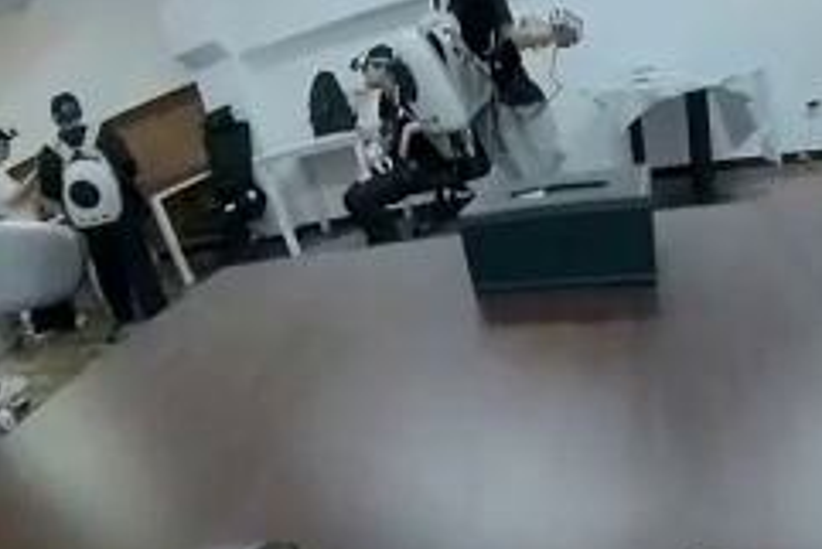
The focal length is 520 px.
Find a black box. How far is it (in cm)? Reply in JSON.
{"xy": [571, 233], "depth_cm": 50.9}
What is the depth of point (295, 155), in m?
3.124
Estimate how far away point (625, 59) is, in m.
2.438
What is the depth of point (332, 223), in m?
3.475
